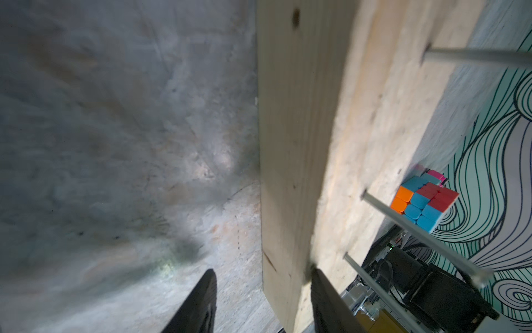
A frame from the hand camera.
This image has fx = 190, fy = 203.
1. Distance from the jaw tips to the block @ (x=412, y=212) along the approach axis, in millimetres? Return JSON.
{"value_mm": 148}
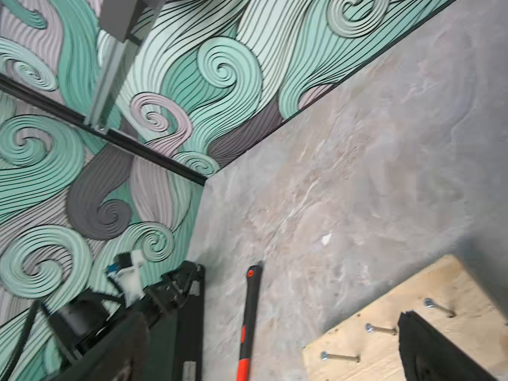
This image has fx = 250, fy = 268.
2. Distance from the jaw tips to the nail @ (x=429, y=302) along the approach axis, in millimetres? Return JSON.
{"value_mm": 94}
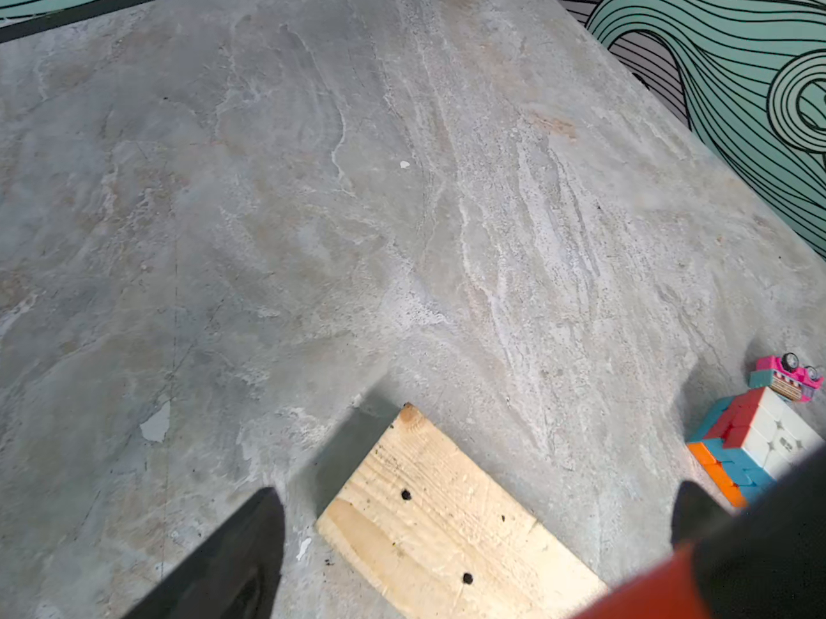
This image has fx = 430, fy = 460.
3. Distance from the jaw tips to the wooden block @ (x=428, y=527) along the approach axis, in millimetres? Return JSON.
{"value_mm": 88}
